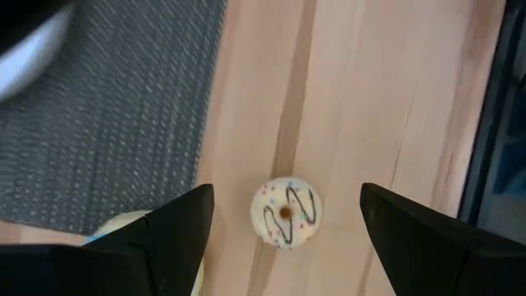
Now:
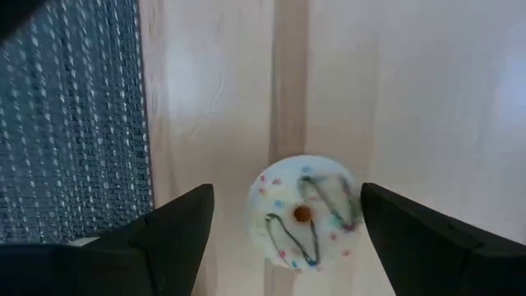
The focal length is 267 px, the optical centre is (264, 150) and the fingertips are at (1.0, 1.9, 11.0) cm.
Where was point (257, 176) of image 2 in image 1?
[262, 184]
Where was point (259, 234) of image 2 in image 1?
[258, 219]
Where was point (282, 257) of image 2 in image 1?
[270, 235]
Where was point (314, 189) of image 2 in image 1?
[294, 195]
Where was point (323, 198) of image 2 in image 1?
[298, 201]
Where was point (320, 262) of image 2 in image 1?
[292, 242]
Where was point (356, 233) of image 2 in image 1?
[315, 225]
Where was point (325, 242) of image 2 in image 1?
[296, 230]
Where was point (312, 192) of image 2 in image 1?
[293, 197]
